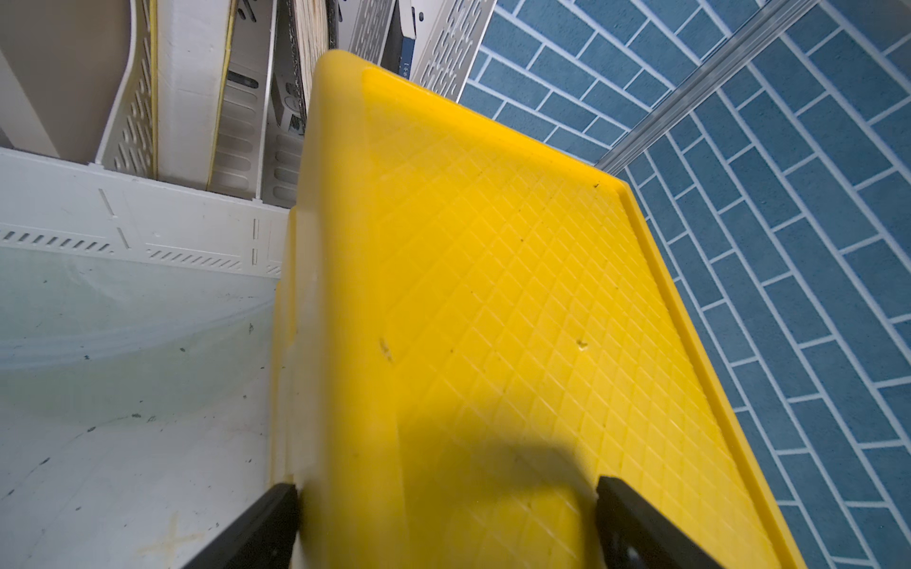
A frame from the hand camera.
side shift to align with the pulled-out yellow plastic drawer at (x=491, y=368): 13 millimeters to the right
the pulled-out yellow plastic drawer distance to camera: 91 millimeters
